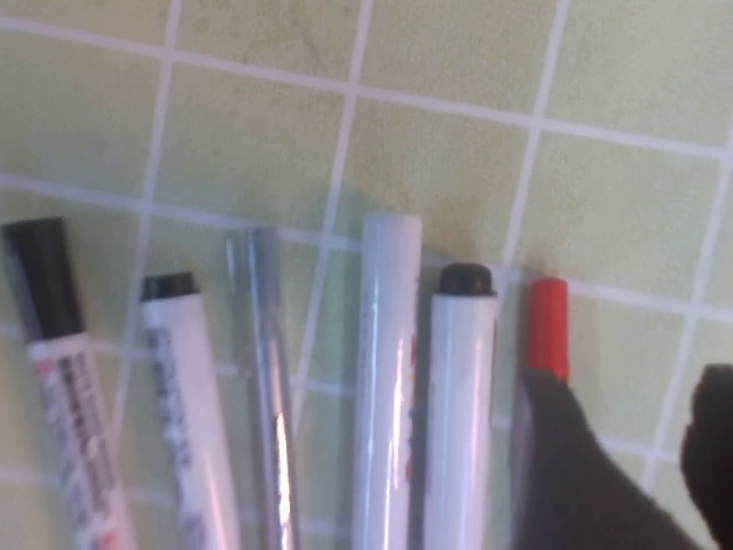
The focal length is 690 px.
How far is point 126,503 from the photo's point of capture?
18.6cm

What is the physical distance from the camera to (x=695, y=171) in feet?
0.576

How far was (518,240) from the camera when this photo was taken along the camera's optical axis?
0.590ft

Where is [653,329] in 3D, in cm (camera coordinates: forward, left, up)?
(18.1, -7.7, -1.2)

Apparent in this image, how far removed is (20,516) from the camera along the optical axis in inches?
7.66

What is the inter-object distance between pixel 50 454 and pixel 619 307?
15.8cm

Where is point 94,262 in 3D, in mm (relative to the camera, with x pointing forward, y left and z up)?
(186, 70, 5)

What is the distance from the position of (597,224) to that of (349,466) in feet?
0.302

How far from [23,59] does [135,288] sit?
6.5cm

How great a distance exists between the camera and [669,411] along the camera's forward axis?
184mm

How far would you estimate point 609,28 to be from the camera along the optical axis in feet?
0.565

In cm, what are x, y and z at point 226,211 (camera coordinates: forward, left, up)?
(18.3, 3.5, 1.9)

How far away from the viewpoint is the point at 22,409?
0.191 metres

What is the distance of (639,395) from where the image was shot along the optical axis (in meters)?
0.184

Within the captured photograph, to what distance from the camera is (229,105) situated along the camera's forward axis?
17.9 cm

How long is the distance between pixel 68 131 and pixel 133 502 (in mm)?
102

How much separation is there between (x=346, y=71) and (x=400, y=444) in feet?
0.316

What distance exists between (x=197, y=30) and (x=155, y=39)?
0.037ft
